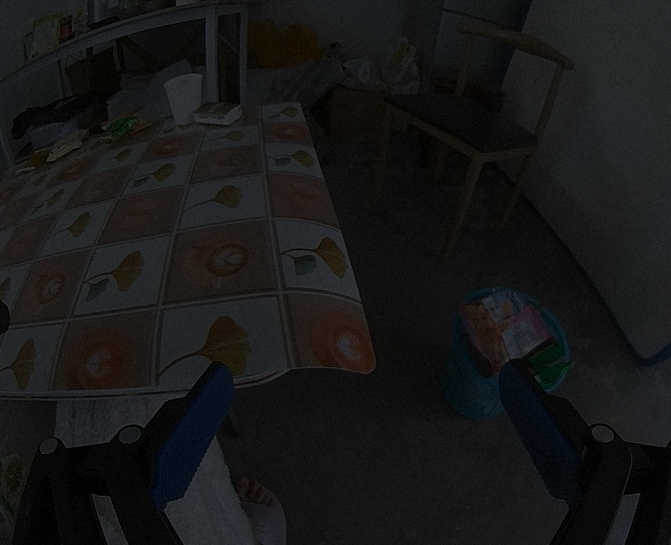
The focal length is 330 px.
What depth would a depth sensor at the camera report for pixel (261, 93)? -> Its depth is about 151.3 centimeters.
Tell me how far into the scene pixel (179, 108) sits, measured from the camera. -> The camera is 50.9 centimeters from pixel (179, 108).
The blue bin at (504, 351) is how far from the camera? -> About 49.2 centimeters from the camera.
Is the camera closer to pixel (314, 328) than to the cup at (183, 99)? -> Yes.
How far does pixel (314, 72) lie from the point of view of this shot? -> I'd estimate 131.3 centimeters.
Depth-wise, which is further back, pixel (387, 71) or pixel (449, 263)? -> Pixel (387, 71) is farther.
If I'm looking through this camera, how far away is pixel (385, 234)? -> Its depth is about 108.1 centimeters.
